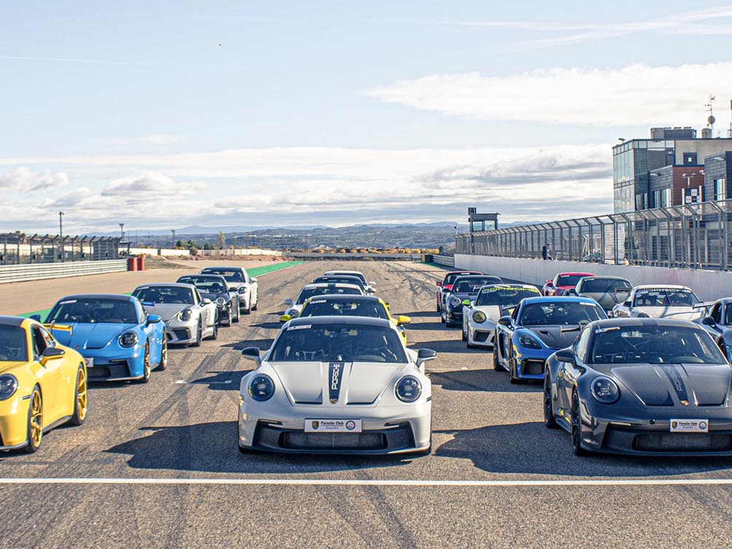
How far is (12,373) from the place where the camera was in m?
9.25

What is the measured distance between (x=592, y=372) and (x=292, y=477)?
111 inches

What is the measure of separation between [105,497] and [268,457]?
1.71 meters

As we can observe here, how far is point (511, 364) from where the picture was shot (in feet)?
46.0

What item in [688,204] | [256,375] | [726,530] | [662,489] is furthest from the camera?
[688,204]

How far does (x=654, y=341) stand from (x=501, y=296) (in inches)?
385

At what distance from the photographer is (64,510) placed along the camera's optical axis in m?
7.06

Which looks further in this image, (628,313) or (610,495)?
(628,313)

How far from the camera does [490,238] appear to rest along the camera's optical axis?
63.0 metres

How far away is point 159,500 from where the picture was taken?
732cm

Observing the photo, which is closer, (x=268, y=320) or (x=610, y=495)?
(x=610, y=495)

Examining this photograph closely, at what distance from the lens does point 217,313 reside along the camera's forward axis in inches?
904

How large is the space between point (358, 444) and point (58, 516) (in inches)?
94.5

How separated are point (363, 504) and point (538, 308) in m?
8.35

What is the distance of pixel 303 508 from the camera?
699 centimetres

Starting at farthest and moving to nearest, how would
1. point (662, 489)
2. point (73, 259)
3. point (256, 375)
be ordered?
1. point (73, 259)
2. point (256, 375)
3. point (662, 489)

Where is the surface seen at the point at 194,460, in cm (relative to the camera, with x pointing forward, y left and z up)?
(872, 137, -150)

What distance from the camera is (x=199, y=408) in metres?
11.7

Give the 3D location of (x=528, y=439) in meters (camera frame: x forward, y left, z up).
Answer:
(9.58, -1.49, -1.52)

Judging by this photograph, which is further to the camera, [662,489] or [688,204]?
[688,204]

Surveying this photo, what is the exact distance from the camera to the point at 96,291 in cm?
4651

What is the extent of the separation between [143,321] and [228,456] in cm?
621

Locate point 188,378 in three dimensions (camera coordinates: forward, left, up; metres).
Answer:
(14.71, 2.40, -1.42)
